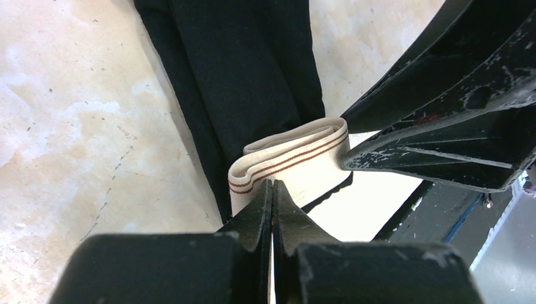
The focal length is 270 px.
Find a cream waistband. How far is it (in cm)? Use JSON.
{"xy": [292, 156], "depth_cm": 14.9}
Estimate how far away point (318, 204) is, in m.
0.193
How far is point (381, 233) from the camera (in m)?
0.230
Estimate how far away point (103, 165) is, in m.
0.128
